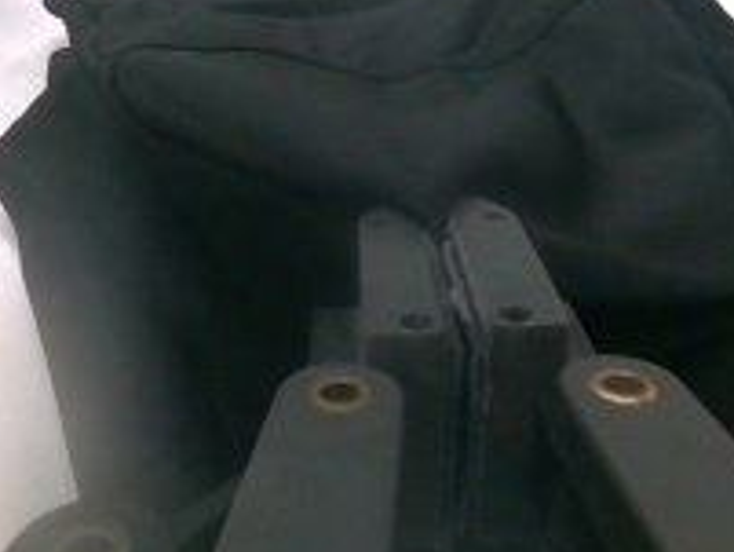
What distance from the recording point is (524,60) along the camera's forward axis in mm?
221

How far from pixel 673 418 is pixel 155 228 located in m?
0.156

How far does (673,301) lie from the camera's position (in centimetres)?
17.1

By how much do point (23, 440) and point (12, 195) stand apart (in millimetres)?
67

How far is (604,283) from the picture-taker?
0.173 metres

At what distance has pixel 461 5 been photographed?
0.780ft

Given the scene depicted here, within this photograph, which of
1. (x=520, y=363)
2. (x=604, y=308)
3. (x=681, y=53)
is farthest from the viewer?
(x=681, y=53)

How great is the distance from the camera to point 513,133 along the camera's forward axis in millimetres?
199

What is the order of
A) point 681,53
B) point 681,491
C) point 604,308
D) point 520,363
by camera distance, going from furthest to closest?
point 681,53 → point 604,308 → point 520,363 → point 681,491

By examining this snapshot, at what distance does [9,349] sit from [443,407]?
0.148m

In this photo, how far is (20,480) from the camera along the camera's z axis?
0.178 m

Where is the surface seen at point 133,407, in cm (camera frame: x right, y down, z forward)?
(-5.1, 2.8, 17.3)

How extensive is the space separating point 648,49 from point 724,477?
0.572 ft

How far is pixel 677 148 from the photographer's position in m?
0.194

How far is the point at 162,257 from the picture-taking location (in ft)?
0.646

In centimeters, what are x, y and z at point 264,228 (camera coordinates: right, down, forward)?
(-2.5, -1.2, 19.3)

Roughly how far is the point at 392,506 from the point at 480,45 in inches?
7.51

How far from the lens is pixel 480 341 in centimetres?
8.9

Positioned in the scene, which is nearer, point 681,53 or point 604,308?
point 604,308

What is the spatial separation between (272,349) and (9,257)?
8.9 centimetres

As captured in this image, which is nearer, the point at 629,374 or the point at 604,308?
the point at 629,374

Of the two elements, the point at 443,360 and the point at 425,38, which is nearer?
the point at 443,360

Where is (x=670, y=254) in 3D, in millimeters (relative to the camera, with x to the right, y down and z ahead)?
(68, -5, 178)
